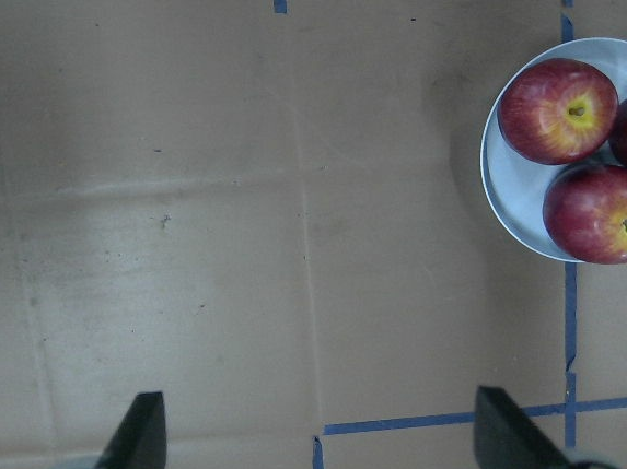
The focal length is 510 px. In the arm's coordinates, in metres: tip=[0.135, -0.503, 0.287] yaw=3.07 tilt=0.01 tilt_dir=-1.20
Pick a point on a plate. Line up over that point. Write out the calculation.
Plate: pixel (515, 183)
Where the gripper would land: (296, 259)
Offset right in the image ≈ 0.188 m
Offset up in the image ≈ 0.064 m
Image right, in the arm's axes = (cos(yaw), sin(yaw)) = (cos(3.07), sin(3.07)) = (-0.997, 0.072)
Image up, in the arm's axes = (-sin(yaw), cos(yaw)) = (-0.072, -0.997)
Move = offset right × image right + offset up × image up = 0.188 × (-0.997, 0.072) + 0.064 × (-0.072, -0.997) = (-0.192, -0.050) m
New position = tip + move = (0.135, -0.503) + (-0.192, -0.050) = (-0.057, -0.553) m
Length of the move = √((-0.192)² + (-0.050)²) = 0.198 m
Lined up before the move (within 0.02 m)? 0.198 ≥ 0.02, so no
